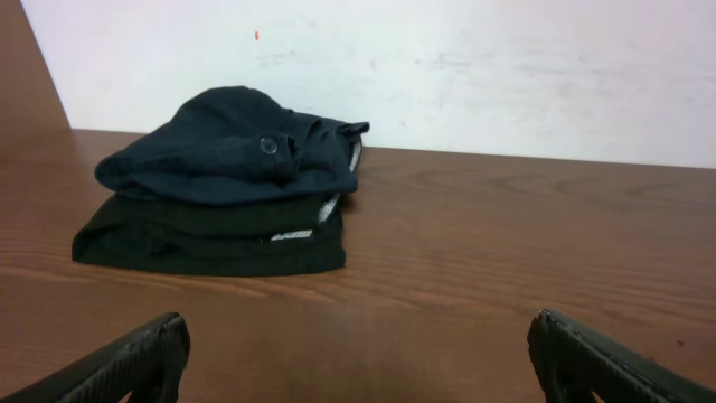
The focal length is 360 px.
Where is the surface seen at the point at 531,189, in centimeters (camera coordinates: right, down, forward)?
(24.1, -1.7, 51.2)

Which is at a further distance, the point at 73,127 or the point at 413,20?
the point at 73,127

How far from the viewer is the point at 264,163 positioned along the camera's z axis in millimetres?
365

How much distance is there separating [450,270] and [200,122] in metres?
0.349

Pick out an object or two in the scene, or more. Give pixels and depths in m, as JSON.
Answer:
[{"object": "pale wall", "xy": [449, 67], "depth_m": 0.543}]

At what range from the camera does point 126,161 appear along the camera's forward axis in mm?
358

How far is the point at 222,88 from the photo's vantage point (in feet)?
1.655

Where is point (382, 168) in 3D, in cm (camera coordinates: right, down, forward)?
(3.1, -5.0, 54.9)

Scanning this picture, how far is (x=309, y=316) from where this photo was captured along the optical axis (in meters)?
0.305

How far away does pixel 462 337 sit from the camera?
29.4 cm

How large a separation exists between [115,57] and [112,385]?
26.15 inches

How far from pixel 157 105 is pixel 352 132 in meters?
0.358

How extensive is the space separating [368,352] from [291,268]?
4.38 inches

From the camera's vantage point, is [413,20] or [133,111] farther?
[133,111]

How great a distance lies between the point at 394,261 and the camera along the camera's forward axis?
0.370 m

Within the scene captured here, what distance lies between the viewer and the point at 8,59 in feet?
1.718

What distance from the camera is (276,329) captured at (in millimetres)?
292

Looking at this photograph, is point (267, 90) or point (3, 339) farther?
point (267, 90)
